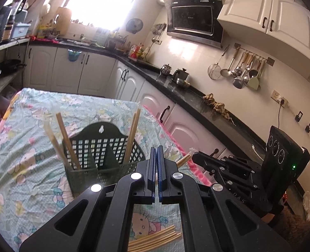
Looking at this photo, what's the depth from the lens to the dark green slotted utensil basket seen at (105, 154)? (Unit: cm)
It's about 29 cm away.
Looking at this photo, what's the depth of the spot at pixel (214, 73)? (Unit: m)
It's about 1.04 m away.
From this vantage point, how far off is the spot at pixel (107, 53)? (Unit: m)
That's 1.34 m.
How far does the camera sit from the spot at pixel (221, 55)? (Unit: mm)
It's 962 mm away.
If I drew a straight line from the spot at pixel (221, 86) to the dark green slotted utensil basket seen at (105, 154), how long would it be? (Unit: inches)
roughly 44 in
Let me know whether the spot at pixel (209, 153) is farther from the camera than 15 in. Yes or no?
yes
